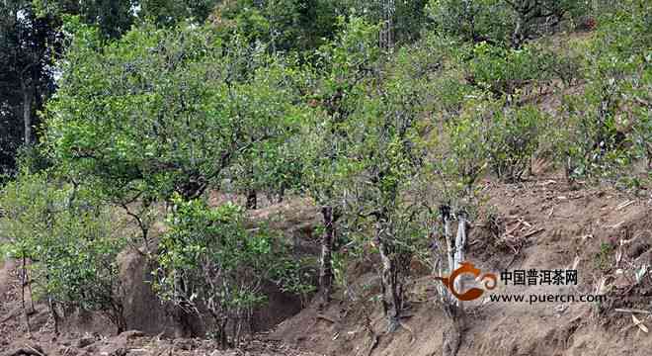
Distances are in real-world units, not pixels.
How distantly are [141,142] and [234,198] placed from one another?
8506mm

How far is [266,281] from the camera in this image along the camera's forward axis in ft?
44.5

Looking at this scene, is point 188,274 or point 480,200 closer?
point 480,200

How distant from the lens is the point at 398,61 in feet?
58.8

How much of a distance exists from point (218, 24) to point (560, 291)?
70.6 ft

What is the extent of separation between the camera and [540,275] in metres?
9.52

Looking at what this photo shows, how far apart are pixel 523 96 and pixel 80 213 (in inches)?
513

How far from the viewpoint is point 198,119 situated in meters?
12.2

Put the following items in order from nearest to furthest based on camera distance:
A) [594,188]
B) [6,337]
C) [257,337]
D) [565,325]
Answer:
[565,325], [594,188], [257,337], [6,337]

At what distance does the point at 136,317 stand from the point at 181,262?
14.9 ft

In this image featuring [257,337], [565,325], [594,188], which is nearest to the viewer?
[565,325]

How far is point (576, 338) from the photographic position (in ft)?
26.1

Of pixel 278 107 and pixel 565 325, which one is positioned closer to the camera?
pixel 565 325

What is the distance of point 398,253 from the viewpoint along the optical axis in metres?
10.6

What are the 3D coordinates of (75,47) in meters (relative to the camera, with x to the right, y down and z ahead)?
(-5.10, -2.64, 13.15)

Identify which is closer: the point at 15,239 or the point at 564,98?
the point at 564,98

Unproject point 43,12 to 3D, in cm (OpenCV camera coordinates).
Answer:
(-1188, -697, 2722)

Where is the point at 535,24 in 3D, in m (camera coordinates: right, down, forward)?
(8.12, -5.94, 25.00)

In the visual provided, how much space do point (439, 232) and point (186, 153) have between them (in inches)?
198

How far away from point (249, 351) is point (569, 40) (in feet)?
48.5

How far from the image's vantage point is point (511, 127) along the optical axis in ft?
34.4

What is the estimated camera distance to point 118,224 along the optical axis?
547 inches

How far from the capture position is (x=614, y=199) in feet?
33.8
